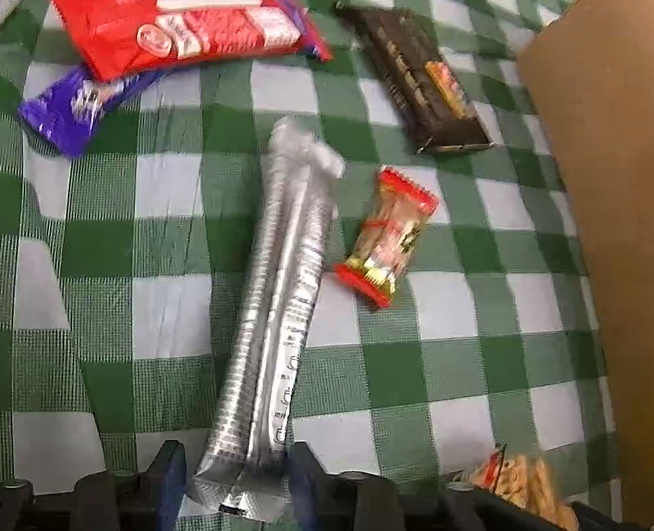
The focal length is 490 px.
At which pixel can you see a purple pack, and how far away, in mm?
(74, 108), 178 mm

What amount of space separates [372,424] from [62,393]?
0.391 feet

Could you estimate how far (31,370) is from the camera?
133 millimetres

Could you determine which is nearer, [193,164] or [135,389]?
[135,389]

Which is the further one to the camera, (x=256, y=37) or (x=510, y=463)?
(x=256, y=37)

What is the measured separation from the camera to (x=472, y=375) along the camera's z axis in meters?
0.22

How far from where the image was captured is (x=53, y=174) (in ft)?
0.60

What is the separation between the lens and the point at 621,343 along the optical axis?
24.5 centimetres

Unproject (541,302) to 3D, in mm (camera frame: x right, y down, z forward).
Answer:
(117, 17, 249)

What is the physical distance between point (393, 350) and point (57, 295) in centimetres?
13.5

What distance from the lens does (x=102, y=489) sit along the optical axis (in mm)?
79

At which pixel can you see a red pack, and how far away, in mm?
(186, 29), 197 mm

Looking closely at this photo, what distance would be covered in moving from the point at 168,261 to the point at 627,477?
270mm

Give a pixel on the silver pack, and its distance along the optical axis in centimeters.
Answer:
(279, 316), 16.0 centimeters

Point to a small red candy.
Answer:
(388, 240)

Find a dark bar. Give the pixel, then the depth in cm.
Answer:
(417, 78), 25.9 cm

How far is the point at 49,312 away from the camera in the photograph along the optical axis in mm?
142

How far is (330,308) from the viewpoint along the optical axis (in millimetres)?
203

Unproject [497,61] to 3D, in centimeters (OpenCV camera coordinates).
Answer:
(12.9, -15.1, 32.4)

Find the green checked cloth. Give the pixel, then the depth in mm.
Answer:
[450,356], 216 mm

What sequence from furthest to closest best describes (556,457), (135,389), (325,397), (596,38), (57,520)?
(596,38) > (556,457) > (325,397) > (135,389) > (57,520)

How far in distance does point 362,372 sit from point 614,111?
0.709 feet

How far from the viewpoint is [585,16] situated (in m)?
0.26
